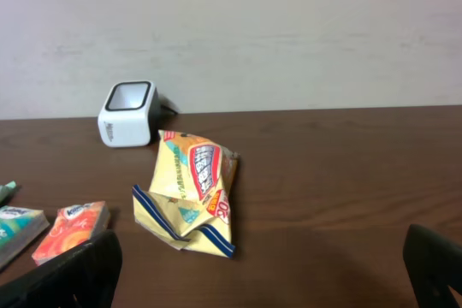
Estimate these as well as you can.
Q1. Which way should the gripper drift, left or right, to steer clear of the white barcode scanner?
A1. right

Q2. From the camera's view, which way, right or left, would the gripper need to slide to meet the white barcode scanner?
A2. left

